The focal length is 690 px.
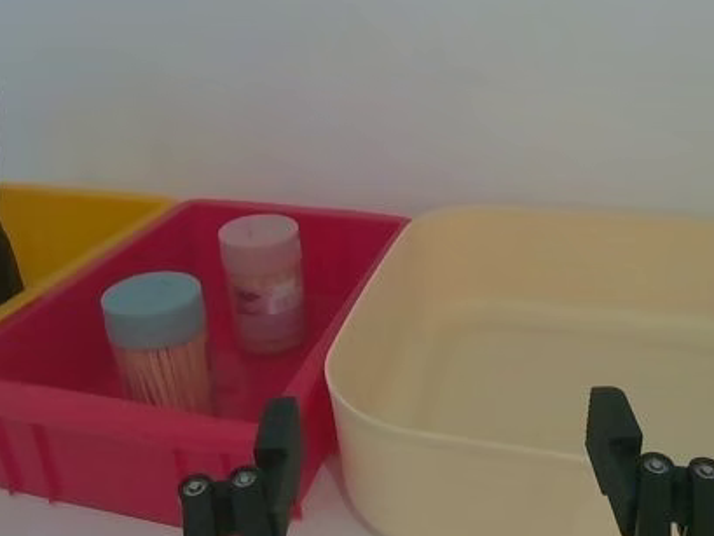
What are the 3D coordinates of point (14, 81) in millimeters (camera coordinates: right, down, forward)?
(-298, -164, 622)

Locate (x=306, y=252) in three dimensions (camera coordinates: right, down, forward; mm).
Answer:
(-36, -12, 510)

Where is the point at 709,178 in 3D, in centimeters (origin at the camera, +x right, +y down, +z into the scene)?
(24.8, -6.3, 46.1)

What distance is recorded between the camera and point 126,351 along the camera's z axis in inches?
13.66

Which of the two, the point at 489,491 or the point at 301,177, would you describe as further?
the point at 301,177

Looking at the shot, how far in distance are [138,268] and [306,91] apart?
7.55 inches

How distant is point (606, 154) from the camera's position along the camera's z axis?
482 mm

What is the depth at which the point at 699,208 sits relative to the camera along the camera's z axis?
472 millimetres

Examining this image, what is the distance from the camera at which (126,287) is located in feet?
1.182

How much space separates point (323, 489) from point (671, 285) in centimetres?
28.0

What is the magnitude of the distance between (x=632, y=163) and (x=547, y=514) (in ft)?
0.978

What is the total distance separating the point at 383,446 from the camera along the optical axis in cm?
28.2

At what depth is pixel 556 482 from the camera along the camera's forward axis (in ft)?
0.847

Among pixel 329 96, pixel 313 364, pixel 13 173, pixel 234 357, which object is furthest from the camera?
pixel 13 173

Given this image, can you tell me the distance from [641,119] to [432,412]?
0.249 metres

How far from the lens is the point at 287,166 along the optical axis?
0.581 metres

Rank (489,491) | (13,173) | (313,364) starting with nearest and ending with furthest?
(489,491)
(313,364)
(13,173)

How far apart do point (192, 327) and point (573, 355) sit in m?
0.247

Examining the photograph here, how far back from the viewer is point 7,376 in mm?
366

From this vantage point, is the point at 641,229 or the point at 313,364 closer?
the point at 313,364

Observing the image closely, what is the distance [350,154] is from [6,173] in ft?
1.116

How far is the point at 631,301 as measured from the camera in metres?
0.477
